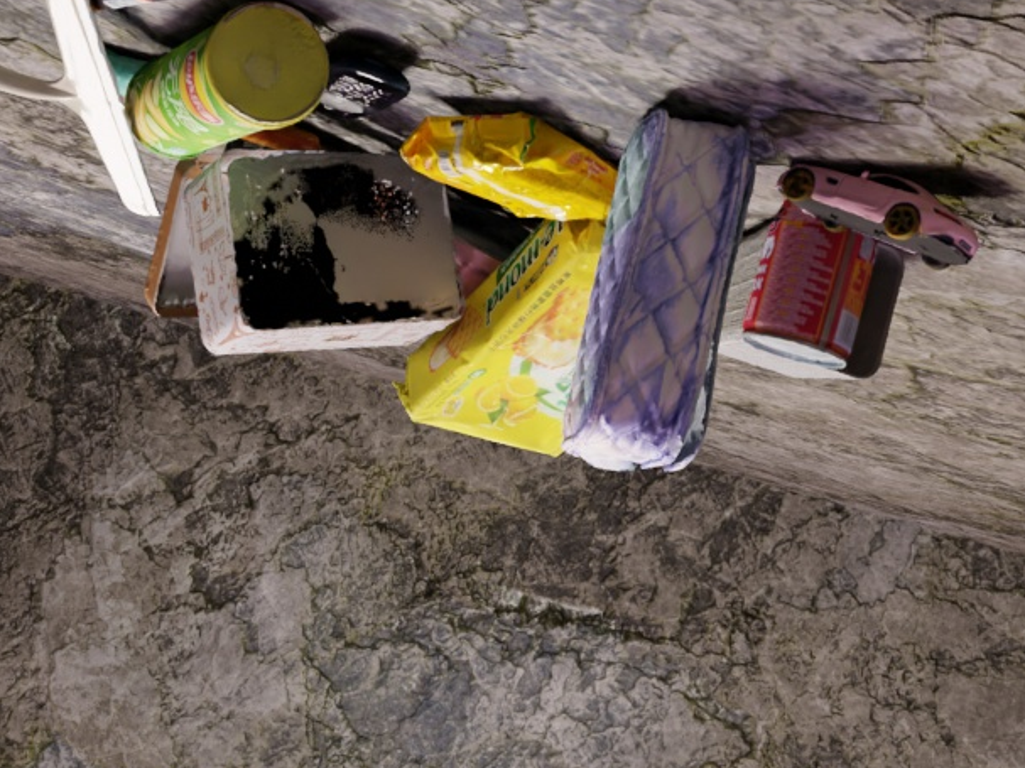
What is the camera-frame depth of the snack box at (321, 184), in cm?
125.4
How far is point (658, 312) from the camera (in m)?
0.824
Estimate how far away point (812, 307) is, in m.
0.983
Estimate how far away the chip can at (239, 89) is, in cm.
95.6
